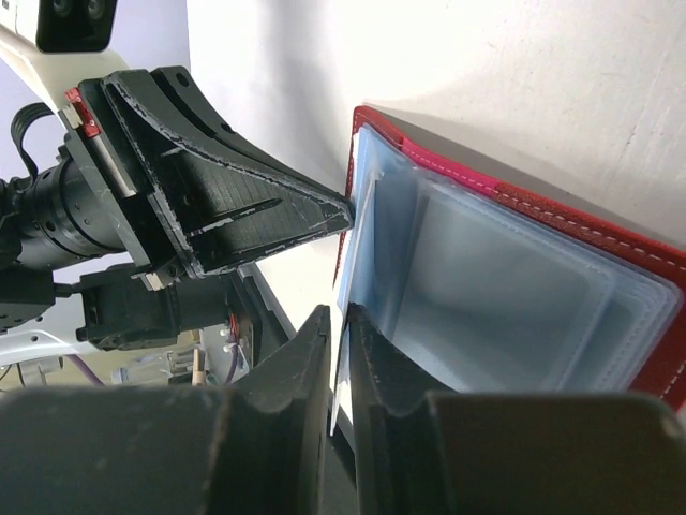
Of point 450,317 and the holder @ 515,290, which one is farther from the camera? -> point 450,317
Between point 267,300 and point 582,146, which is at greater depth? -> point 267,300
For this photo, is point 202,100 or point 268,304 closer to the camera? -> point 202,100
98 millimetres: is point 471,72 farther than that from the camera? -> yes
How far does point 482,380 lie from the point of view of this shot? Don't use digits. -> one hundred forty millimetres
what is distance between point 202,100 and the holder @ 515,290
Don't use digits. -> one hundred eighty-two millimetres
